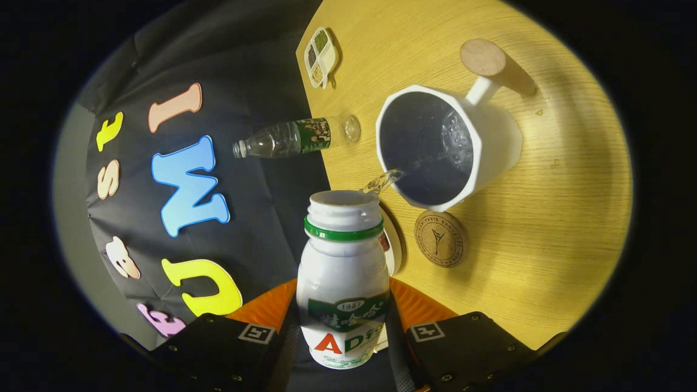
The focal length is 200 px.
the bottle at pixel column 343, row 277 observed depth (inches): 4
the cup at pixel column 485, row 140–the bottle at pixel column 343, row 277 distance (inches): 4
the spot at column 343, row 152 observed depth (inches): 17
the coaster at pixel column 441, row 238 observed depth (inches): 8
